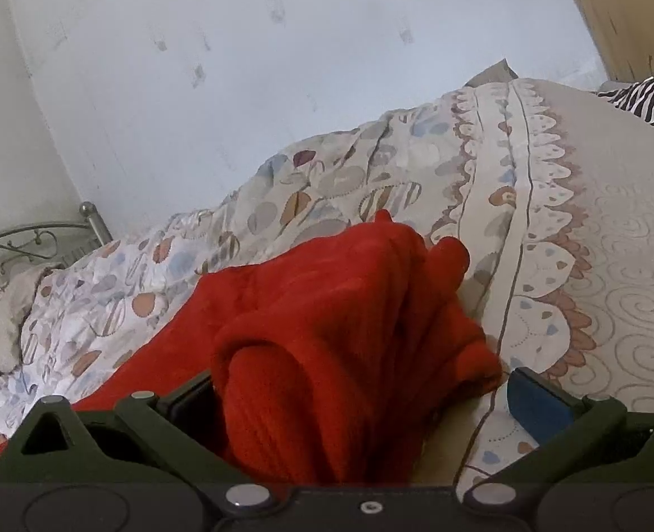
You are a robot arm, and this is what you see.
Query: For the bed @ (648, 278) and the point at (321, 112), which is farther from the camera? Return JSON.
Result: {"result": "point at (321, 112)"}
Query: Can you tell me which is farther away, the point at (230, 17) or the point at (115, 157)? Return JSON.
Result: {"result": "point at (115, 157)"}
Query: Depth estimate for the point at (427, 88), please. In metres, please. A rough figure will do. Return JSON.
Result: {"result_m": 1.3}
